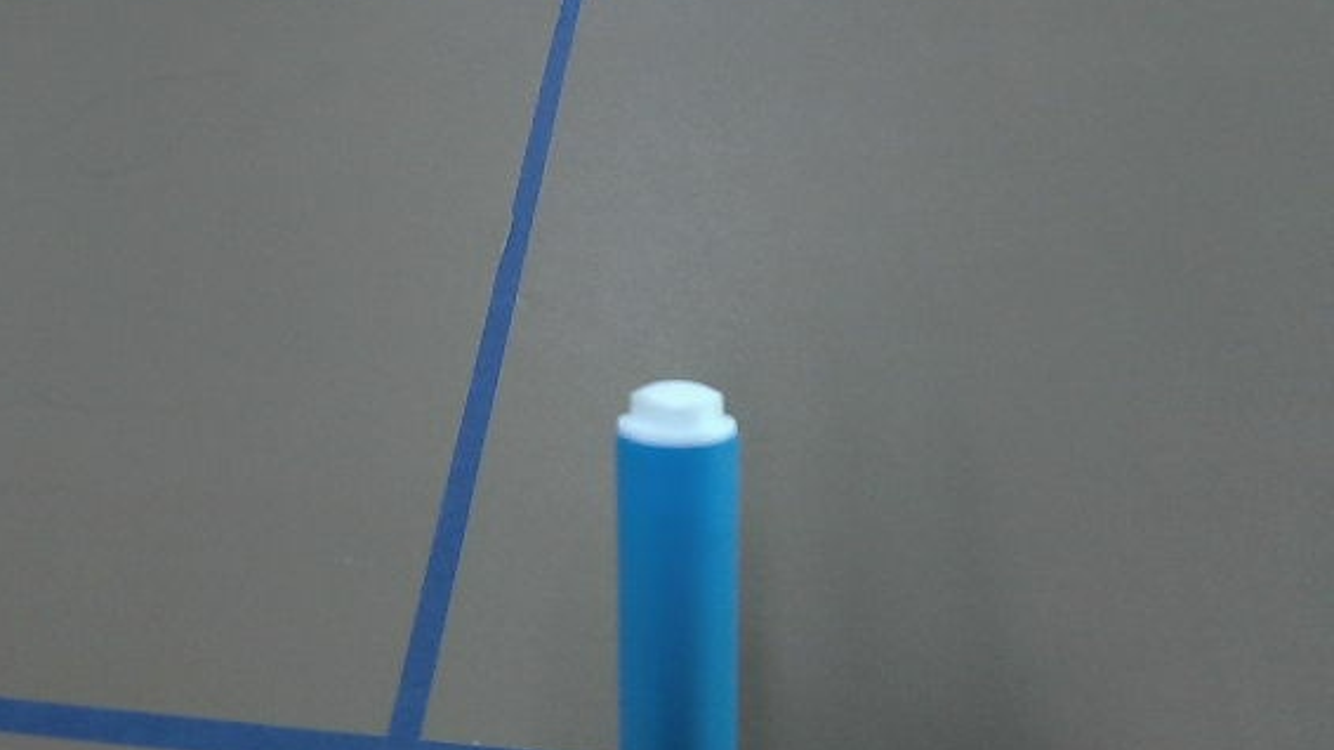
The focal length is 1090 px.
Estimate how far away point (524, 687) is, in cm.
32.5
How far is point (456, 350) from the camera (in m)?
0.410
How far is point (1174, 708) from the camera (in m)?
0.304
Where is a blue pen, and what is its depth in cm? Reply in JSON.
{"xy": [677, 435], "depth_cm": 16.8}
